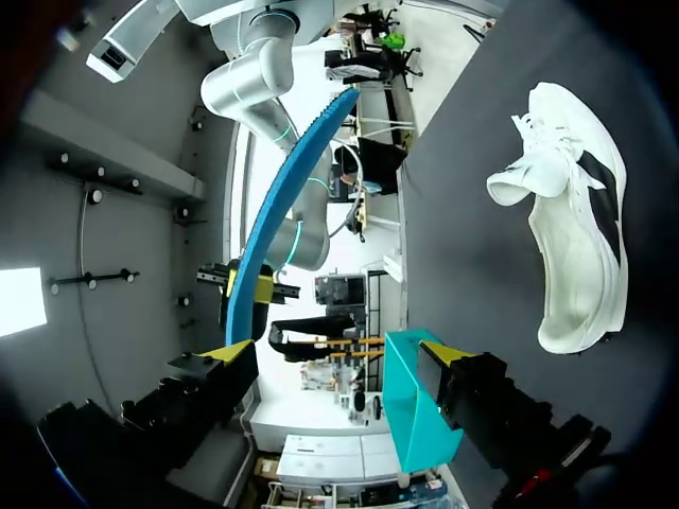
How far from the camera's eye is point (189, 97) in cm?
213.3

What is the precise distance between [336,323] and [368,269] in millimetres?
1007

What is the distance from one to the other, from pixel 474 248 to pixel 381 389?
3496 mm

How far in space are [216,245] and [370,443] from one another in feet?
11.84

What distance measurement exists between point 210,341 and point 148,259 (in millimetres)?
1586

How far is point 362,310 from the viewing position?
2744 millimetres

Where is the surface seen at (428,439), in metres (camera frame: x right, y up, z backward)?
(0.202, -0.401, -0.350)

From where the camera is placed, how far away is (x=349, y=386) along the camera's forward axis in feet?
10.47

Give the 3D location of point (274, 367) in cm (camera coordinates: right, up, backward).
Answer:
(-104.8, -177.2, -329.5)

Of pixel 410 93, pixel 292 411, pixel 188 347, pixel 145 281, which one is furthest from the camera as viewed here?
pixel 292 411

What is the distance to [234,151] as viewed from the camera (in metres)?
2.75

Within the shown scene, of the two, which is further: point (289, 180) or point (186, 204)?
point (186, 204)

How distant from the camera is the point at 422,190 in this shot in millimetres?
688

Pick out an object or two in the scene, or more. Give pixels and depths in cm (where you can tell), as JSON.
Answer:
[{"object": "sneaker", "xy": [573, 234]}, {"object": "insole", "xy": [288, 191], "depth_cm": 11.8}]

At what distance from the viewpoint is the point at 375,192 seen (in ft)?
7.52

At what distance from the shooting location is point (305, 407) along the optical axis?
3.19m

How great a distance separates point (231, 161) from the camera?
2.77 m

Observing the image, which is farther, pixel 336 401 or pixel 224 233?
pixel 336 401
